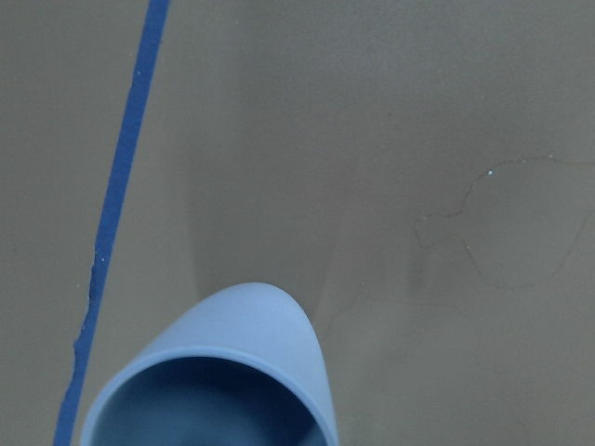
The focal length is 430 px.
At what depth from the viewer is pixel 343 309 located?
0.756ft

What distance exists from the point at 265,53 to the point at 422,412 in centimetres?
20.9

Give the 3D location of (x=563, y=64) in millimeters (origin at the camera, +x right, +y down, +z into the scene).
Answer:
(129, -76, 207)

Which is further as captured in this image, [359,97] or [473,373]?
[473,373]

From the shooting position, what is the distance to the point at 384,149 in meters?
0.22

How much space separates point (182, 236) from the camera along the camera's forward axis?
0.745 ft

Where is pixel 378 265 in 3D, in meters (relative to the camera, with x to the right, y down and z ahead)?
(0.043, 0.023, 0.226)

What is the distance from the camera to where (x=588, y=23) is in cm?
20.4

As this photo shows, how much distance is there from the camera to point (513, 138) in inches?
8.40

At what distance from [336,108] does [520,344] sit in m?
0.16

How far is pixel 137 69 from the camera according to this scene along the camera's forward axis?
0.704 ft

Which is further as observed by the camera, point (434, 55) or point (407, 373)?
point (407, 373)

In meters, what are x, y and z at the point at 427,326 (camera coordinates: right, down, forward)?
(0.069, 0.056, 0.230)

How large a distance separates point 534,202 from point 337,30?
0.430 feet

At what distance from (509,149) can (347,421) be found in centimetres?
17.0

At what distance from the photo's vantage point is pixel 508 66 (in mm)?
208

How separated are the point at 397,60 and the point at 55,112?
0.573 ft

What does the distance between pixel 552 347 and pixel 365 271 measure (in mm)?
110

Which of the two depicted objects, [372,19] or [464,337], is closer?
[372,19]

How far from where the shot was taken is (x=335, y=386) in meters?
0.24

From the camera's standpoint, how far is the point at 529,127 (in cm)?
21.2
